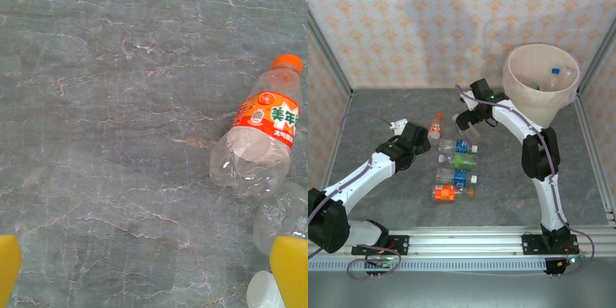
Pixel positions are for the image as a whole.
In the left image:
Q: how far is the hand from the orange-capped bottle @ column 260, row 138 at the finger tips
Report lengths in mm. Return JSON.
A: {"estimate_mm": 157}
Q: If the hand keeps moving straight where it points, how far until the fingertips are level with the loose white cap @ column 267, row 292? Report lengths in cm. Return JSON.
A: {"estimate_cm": 5.4}
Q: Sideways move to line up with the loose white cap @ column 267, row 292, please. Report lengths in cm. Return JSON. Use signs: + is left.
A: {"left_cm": -9.0}
